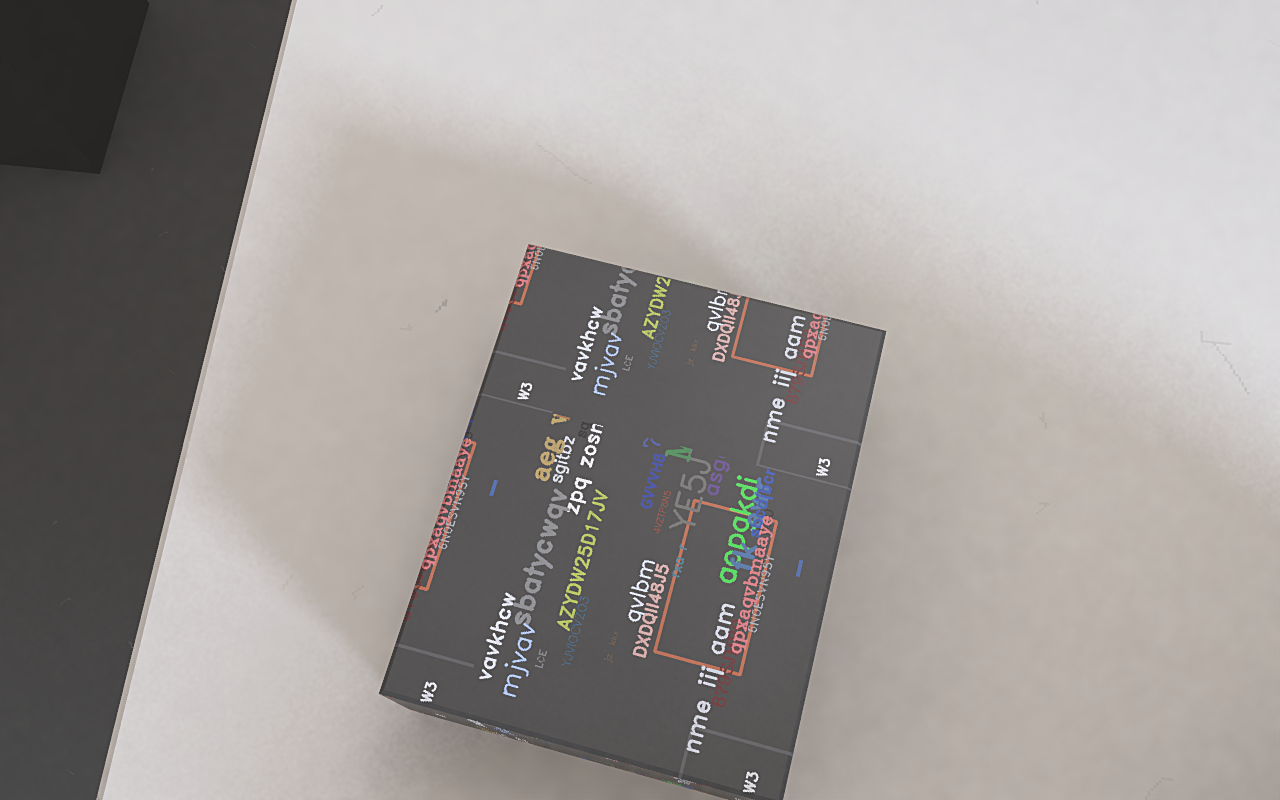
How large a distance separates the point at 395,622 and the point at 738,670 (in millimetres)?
70

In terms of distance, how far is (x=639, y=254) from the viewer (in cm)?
25.7

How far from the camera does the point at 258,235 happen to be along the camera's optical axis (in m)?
0.259

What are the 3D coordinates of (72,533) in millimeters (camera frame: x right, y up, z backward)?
(-559, -131, -1207)

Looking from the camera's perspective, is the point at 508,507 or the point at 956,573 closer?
the point at 508,507

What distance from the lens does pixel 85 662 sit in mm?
1166

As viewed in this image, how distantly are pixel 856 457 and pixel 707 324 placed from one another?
3.5 cm

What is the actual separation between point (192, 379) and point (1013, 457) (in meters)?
1.150

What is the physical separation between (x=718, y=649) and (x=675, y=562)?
0.016 meters

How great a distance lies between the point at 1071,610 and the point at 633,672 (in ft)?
0.292

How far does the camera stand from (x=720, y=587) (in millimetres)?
203

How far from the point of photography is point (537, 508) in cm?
20.7

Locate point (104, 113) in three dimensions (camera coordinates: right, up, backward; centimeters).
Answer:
(-58.1, 31.1, -133.2)

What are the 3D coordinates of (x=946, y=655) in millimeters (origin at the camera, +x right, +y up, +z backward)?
(57, -48, -229)

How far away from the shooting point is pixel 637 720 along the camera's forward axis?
0.642 feet

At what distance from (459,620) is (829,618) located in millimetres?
72

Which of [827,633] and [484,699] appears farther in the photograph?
[827,633]

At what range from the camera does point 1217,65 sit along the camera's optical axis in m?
0.271

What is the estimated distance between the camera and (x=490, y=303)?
9.97 inches

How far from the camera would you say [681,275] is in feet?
0.837
